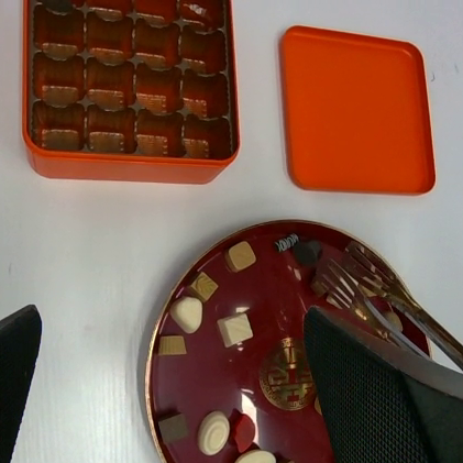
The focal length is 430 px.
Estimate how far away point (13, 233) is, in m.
0.378
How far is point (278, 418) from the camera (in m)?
0.417
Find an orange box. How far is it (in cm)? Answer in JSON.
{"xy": [118, 107], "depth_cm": 38.6}
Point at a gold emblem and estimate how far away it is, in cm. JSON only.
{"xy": [286, 378], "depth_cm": 42.4}
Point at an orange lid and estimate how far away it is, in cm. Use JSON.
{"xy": [354, 88], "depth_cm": 49.1}
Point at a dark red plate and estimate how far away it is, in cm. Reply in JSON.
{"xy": [247, 378], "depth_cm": 41.4}
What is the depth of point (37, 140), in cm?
38.1
